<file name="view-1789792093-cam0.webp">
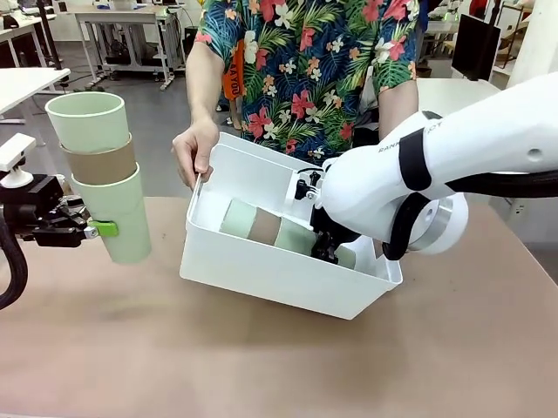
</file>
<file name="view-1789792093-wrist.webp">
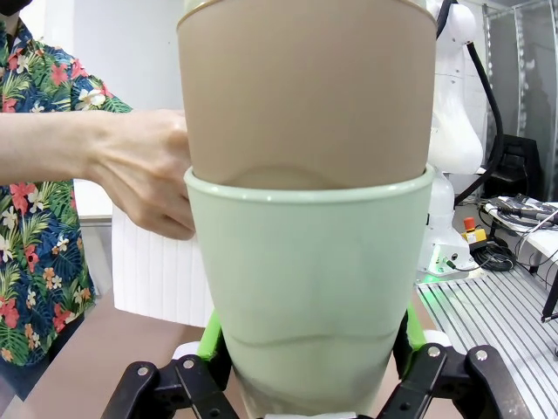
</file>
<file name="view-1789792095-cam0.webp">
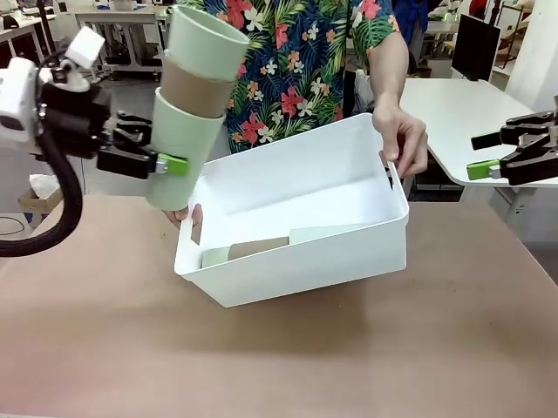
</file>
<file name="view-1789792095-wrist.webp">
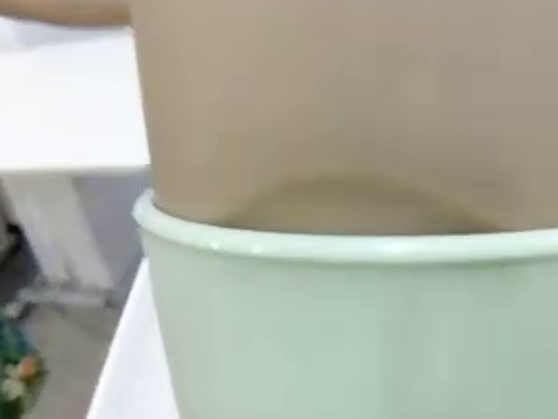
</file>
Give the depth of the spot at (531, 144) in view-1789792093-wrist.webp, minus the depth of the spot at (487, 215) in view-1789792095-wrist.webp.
2.10 meters.
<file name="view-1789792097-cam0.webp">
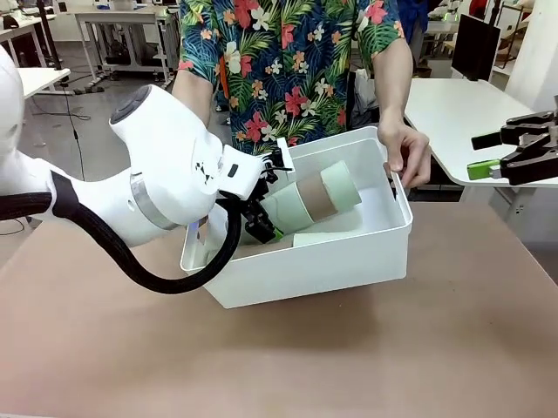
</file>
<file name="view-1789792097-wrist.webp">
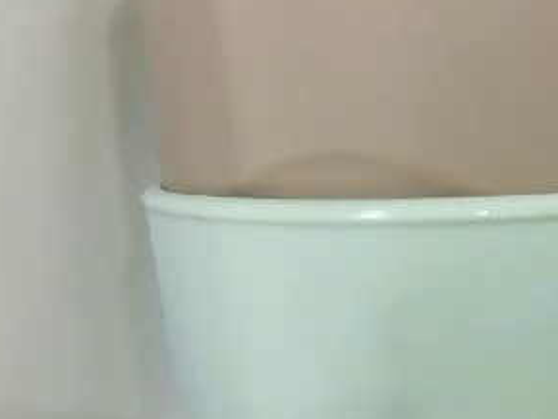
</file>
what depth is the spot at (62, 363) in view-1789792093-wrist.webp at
0.37 meters.
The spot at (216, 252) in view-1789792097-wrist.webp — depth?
0.08 meters.
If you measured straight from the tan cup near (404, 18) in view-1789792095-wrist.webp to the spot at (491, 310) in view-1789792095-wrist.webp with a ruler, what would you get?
0.03 meters.
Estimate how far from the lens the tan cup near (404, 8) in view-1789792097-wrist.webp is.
0.06 meters.
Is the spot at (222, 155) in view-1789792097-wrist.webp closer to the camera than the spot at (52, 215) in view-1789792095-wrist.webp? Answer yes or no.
Yes.
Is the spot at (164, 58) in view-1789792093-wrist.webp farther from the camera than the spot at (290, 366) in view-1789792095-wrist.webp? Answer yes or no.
Yes.
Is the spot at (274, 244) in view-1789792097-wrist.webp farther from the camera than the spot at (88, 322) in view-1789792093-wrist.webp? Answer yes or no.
No.
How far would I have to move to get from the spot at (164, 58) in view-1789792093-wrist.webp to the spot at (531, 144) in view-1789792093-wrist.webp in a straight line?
3.67 meters.
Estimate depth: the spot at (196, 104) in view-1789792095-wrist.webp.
0.07 meters.
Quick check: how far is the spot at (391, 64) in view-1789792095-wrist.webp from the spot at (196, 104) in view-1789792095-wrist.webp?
0.02 meters.
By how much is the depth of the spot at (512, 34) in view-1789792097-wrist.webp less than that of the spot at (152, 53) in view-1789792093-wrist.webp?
2.48 meters.
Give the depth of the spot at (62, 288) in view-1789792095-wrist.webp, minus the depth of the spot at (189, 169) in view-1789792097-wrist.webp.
2.26 meters.
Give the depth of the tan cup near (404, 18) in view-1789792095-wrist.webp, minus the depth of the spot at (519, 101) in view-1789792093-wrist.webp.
-2.54 meters.
